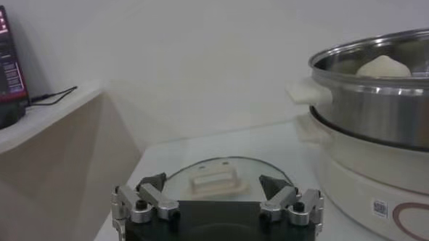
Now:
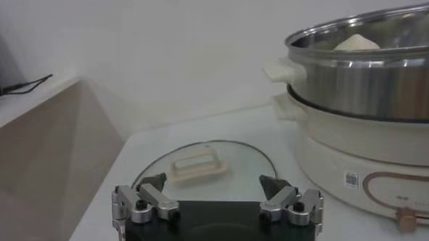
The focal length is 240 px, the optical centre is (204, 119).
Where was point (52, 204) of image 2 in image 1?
[70, 211]
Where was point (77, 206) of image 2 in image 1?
[93, 214]
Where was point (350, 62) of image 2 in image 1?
[378, 88]
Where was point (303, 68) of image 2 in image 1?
[328, 91]
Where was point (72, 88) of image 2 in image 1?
[95, 99]
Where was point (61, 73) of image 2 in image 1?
[85, 85]
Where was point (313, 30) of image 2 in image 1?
[338, 50]
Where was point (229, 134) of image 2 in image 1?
[247, 150]
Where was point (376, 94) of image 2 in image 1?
[408, 122]
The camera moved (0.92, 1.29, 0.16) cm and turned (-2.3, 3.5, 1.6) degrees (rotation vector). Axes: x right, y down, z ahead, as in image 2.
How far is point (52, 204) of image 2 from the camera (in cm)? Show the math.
Match in image 1: (70, 211)
Lens distortion: small
Corrected for the turn = (70, 211) rotated by (2.3, -3.5, -1.6) degrees = (55, 207)
Shift in x = 55 − 52 = 3 px, too small to triangulate
Estimated depth ≈ 82.5 cm
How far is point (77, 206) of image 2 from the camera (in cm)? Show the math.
Match in image 1: (93, 214)
Lens distortion: small
Corrected for the turn = (93, 214) rotated by (2.3, -3.5, -1.6) degrees = (79, 209)
Shift in y = 209 − 206 = 3 px, too small to triangulate
Estimated depth ≈ 83.1 cm
